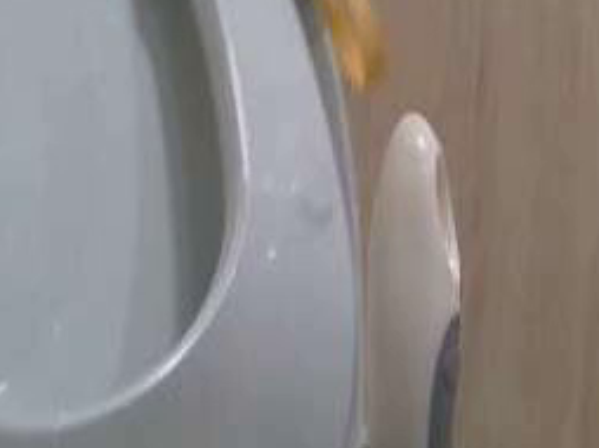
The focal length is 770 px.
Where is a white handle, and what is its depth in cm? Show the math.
Position in the image: (411, 288)
Edge pixels: (366, 343), (456, 343)
Apparent size = 456 - 366 = 90 px
Physical size: about 2.1 cm
Distance from the camera = focal length * physical size / apparent size = 770 * 2.1 / 90 = 18.0 cm
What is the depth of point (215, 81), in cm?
40.4
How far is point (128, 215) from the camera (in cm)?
40.0
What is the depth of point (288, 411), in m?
0.363
